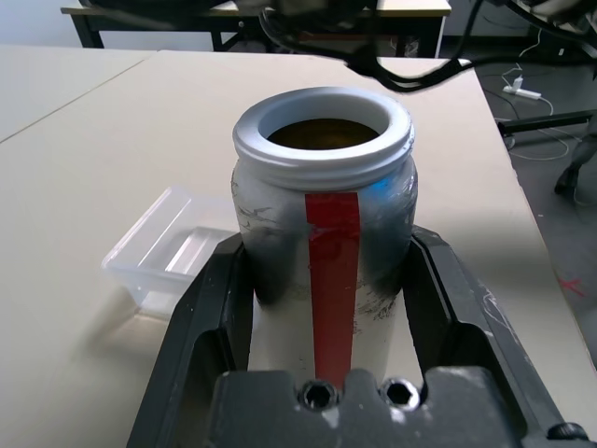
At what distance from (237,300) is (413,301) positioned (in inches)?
1.92

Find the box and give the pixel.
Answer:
[173, 248]

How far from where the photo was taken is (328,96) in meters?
0.10

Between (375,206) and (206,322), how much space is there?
0.05m

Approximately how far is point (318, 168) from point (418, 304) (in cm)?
4.9

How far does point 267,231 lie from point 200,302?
0.02 meters

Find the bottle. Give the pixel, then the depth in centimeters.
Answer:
(322, 243), 8.8 centimeters

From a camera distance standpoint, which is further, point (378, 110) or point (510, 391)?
point (378, 110)

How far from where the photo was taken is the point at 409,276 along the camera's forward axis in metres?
0.11

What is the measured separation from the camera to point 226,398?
0.203 feet

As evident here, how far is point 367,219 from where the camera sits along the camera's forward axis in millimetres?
87

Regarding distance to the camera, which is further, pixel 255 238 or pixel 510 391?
pixel 255 238

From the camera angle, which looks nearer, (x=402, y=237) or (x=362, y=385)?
(x=362, y=385)

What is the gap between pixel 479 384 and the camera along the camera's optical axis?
6.3 centimetres

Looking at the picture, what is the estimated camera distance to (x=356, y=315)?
0.338 feet

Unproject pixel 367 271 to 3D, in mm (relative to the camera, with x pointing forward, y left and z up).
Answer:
(95, -18, -11)

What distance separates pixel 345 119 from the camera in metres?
0.10

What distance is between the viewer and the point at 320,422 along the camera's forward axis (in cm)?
5.7

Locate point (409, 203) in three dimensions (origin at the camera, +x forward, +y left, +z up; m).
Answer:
(0.093, -0.028, 0.006)
